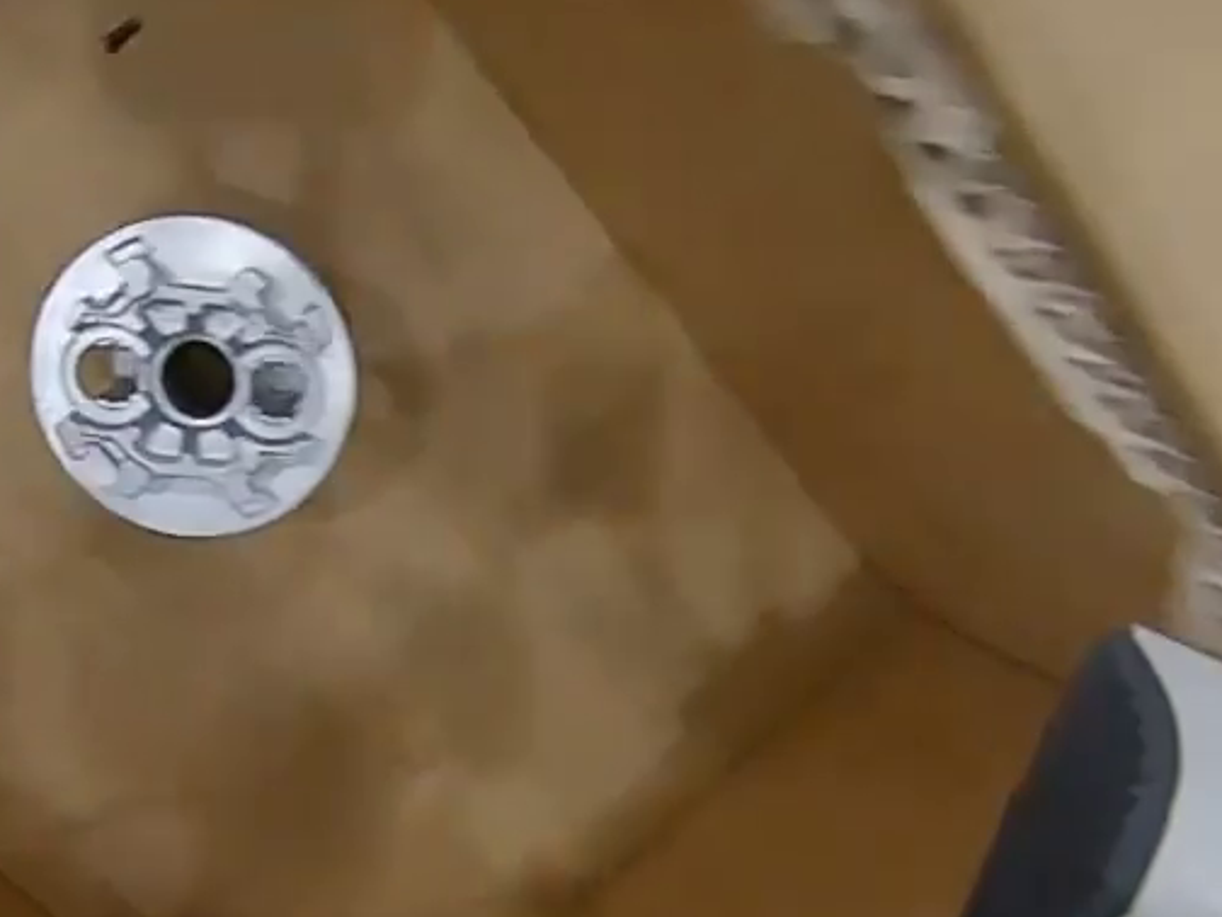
How wide does the hand have to open to take the round metal hub located at (192, 369)? (in centimeters) Digits only.
Answer: 6.3
